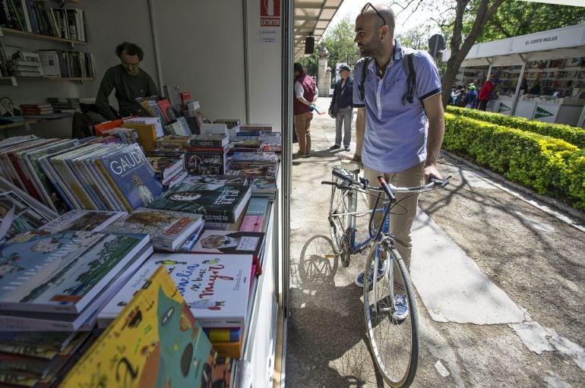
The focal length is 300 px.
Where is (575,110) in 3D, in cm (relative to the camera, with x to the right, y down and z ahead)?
(983, -290, 1042)

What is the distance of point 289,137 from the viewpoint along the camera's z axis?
1.88 meters

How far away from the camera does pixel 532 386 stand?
6.07 feet

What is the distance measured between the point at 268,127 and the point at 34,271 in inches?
93.1

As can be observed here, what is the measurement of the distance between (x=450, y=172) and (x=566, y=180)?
1.75 metres

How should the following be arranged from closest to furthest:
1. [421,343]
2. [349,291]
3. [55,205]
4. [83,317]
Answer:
[83,317] < [55,205] < [421,343] < [349,291]

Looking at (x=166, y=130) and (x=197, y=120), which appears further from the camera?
(x=197, y=120)

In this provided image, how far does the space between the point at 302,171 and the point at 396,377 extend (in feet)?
13.3

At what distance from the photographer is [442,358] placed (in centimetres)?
203

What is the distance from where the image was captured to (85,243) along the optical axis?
0.85m

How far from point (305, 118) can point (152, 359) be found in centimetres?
588

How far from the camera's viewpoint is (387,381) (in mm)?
1804

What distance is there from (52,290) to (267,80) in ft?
10.3

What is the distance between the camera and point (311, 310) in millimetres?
2414

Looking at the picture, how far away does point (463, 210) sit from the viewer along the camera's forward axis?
4.15m

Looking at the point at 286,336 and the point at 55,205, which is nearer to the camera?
the point at 55,205

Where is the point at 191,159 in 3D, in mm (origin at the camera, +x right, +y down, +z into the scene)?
(-605, -209, 1791)

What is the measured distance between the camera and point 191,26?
10.8ft

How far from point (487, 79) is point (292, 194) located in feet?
47.1

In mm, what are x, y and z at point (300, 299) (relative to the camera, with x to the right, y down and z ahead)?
(67, 894, 2539)

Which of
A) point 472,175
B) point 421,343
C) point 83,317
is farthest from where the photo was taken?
point 472,175

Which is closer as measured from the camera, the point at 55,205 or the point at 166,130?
the point at 55,205

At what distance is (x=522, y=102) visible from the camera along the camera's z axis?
1220 centimetres
